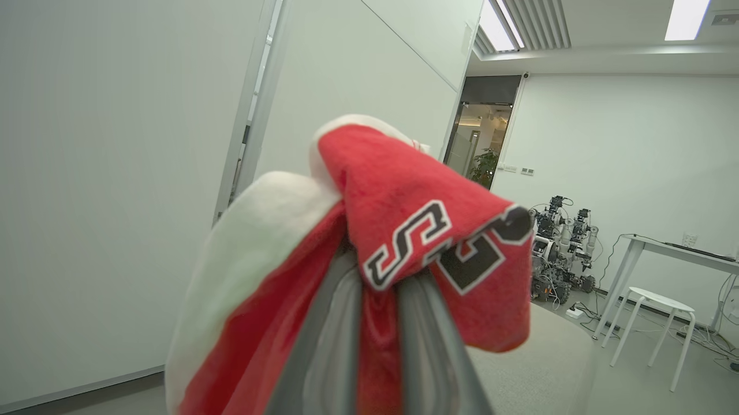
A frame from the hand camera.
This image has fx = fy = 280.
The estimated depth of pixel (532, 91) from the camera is 4.31 m.
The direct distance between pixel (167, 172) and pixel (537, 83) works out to 5.05 m.
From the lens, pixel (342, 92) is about 0.94 m away.
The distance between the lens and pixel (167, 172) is 0.62 m.
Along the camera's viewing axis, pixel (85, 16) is 0.46 m out.
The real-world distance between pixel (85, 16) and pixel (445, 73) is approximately 1.32 m.
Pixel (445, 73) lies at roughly 1.39 m from the camera.
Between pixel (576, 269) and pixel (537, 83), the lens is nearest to pixel (576, 269).
